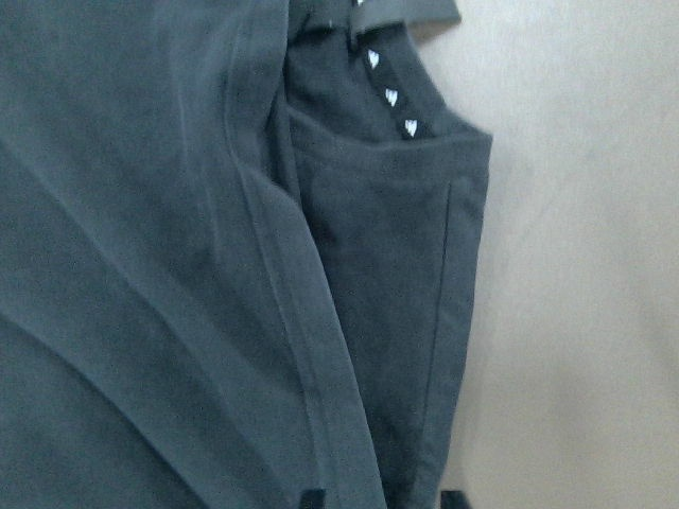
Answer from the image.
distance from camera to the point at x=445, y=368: 19.7 centimeters
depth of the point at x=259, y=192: 21.4 centimeters
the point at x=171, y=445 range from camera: 19.7 centimeters
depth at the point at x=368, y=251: 21.1 centimeters
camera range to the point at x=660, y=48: 21.4 centimeters
